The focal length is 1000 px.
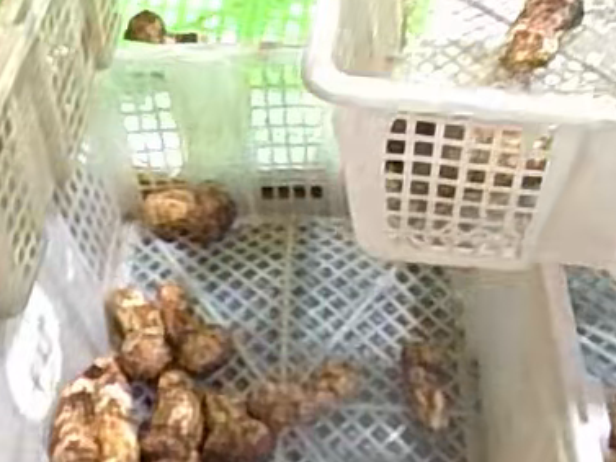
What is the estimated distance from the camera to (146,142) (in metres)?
0.840

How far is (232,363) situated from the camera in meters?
0.758

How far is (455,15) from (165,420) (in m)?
0.362

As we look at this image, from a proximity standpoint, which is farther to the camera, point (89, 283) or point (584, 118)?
point (89, 283)

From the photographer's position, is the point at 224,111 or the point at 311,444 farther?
the point at 224,111

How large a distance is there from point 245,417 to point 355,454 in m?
0.089

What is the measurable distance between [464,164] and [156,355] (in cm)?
33.0

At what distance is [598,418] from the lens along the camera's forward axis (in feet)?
1.743

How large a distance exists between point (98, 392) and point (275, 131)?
25.9 centimetres

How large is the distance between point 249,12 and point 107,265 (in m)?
0.280

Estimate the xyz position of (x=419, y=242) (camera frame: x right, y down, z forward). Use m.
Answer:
(0.067, 0.007, 0.596)

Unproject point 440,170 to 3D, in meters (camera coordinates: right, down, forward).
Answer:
(0.070, -0.032, 0.525)

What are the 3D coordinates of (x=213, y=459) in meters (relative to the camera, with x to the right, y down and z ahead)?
(-0.063, 0.152, 0.670)

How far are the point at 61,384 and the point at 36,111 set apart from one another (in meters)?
0.200

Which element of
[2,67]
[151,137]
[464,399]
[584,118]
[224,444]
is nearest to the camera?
[584,118]

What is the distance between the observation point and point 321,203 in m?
0.864

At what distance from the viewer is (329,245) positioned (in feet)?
2.737

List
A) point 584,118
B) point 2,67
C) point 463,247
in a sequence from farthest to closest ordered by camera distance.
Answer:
point 463,247, point 2,67, point 584,118

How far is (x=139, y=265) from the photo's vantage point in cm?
83.9

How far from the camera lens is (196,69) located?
2.582 ft

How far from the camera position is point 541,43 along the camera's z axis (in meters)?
0.683

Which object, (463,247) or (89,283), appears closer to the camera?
(463,247)

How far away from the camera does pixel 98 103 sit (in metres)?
0.790
